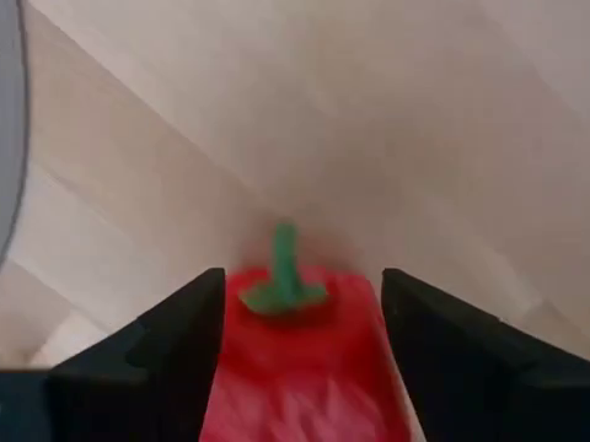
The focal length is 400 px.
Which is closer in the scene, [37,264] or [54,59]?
[54,59]

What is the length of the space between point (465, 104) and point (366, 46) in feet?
0.126

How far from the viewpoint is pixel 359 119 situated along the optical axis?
0.138m

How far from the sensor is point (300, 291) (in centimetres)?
14.3

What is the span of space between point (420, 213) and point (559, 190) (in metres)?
0.048

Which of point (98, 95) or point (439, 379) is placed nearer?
point (439, 379)

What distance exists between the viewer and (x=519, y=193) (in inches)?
5.81

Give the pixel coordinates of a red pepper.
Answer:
(296, 350)

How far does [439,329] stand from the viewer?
0.080 metres

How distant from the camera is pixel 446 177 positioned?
14.5cm

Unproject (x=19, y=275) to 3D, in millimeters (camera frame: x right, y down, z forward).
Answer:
(-119, 24, 161)

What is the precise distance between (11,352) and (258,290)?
0.429 ft

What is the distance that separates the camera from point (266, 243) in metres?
0.155

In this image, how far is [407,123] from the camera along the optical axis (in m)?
0.138

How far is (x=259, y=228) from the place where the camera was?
0.501ft

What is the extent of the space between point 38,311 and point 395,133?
0.167 metres

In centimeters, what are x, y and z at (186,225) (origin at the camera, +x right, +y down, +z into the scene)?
(-4.3, 0.2, 15.2)

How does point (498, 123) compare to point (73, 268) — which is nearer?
point (498, 123)
